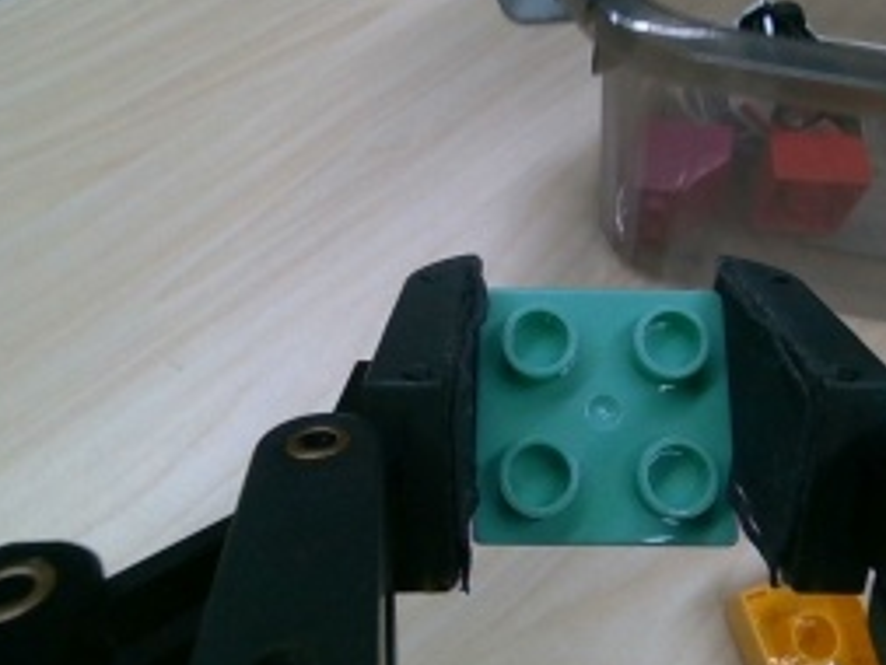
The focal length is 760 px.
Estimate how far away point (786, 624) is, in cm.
19.9
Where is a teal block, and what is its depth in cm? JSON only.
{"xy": [600, 379], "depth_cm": 9.6}
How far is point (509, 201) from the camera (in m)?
0.283
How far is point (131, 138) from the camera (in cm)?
29.6
